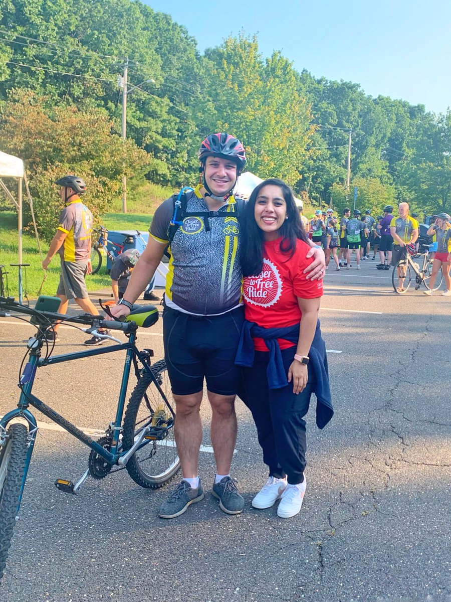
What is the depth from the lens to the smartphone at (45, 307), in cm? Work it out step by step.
Edge pixels: (49, 296), (39, 325)
True size across the view ≈ 14.4 cm
Size in pixels = sqrt((49 - 39)^2 + (325 - 296)^2) = 31 px
Focal length ≈ 560 px
Depth = focal length * true size / size in pixels = 560 * 14.4 / 31 = 260.1 cm
